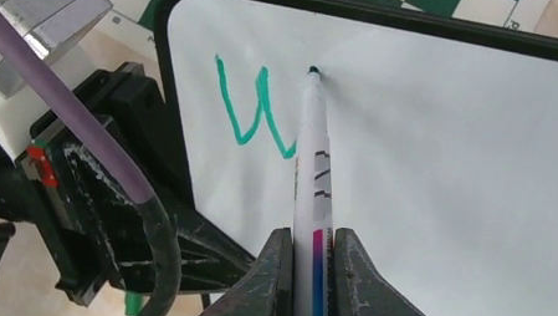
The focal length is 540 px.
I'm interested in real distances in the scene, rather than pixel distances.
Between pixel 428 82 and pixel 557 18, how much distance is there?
0.261 metres

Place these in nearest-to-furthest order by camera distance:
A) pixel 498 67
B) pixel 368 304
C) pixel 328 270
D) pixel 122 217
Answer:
1. pixel 368 304
2. pixel 328 270
3. pixel 498 67
4. pixel 122 217

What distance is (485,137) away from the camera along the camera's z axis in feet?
0.581

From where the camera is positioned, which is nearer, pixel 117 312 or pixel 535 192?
pixel 535 192

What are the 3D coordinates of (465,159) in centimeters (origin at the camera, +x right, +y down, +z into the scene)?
(6.7, 0.1, 18.6)

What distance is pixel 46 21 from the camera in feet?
0.635

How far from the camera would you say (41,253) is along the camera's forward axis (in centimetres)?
44.8

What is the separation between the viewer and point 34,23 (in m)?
0.190

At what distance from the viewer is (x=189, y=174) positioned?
0.247 metres

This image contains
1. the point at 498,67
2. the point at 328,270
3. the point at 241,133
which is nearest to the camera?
the point at 328,270

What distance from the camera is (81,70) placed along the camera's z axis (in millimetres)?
251

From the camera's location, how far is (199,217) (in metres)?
0.258

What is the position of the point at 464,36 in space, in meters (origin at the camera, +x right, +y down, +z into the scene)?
(0.056, -0.036, 0.157)

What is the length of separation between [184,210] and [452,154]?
12.8 centimetres

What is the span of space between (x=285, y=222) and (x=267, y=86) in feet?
0.234

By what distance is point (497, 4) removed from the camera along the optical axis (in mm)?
382

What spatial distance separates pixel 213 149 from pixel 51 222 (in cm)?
8.0

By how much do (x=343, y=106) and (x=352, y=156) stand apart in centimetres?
2.2

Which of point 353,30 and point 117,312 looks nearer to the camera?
point 353,30

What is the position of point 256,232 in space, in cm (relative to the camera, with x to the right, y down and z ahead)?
(-1.0, 3.5, 25.3)

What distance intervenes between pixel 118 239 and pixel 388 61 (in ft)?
0.515

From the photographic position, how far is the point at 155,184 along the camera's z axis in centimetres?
25.2

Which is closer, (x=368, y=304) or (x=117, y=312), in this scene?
(x=368, y=304)
